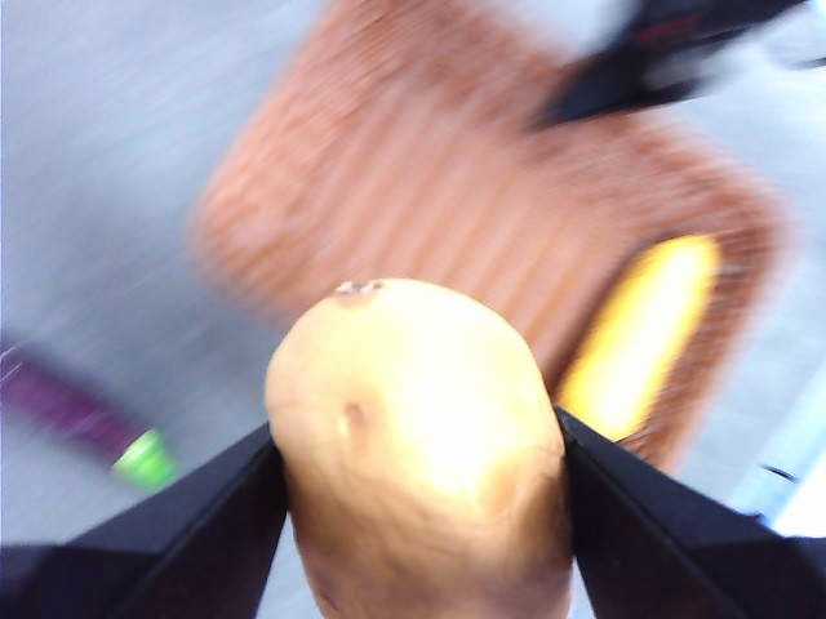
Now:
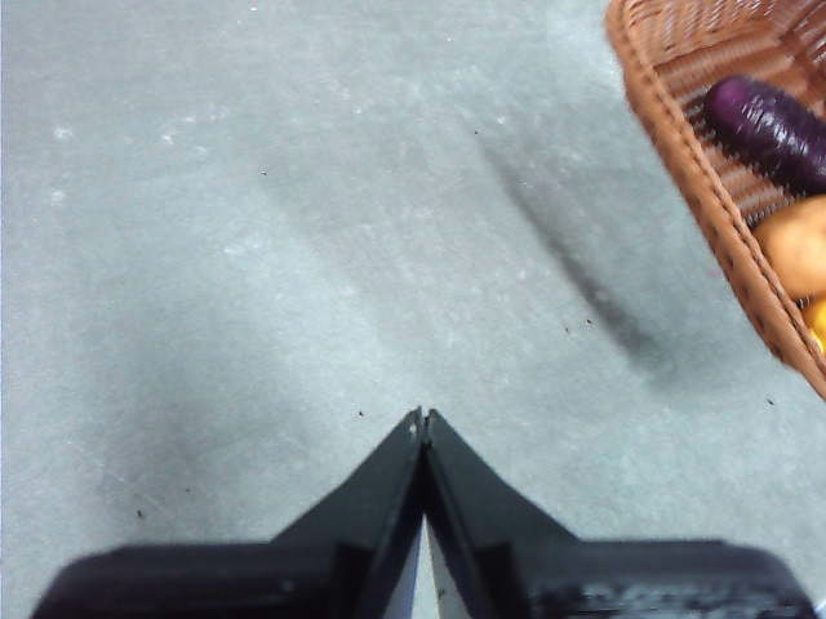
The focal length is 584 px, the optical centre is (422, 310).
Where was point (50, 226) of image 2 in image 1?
out of view
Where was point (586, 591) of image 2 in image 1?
on the gripper
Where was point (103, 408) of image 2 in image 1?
out of view
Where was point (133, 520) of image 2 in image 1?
out of view
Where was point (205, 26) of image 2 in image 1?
out of view
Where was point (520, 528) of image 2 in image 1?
on the gripper
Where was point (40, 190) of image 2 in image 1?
out of view
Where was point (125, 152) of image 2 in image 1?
out of view
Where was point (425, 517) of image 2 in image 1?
on the gripper
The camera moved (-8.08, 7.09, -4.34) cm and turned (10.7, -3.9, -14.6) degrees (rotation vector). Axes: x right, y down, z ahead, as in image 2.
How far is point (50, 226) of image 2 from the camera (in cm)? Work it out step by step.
Same point in image 1: out of view, so can't triangulate
Depth by eye: about 44.6 cm
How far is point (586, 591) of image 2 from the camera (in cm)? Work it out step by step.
Same point in image 1: it moves with the camera, so can't triangulate
Depth by eye: about 5.2 cm
